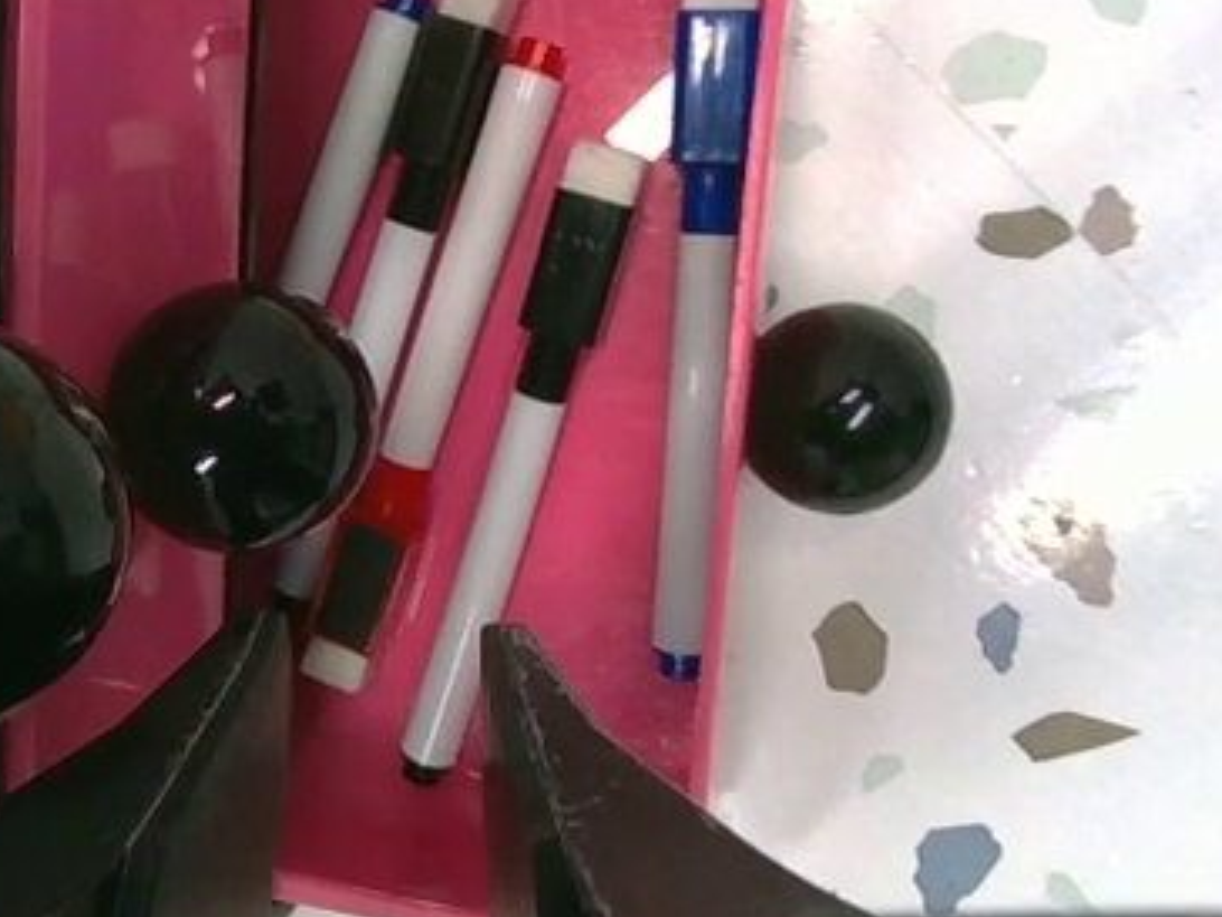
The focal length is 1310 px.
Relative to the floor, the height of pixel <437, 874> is 3 cm.
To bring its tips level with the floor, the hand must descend 9 cm.
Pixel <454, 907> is 4 cm above the floor.
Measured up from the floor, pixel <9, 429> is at 15 cm.
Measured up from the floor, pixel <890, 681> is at 0 cm.
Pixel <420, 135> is 3 cm above the floor.
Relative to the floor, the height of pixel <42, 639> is 15 cm.
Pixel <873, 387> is 4 cm above the floor.
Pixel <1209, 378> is 0 cm above the floor.
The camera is 23 cm above the floor.
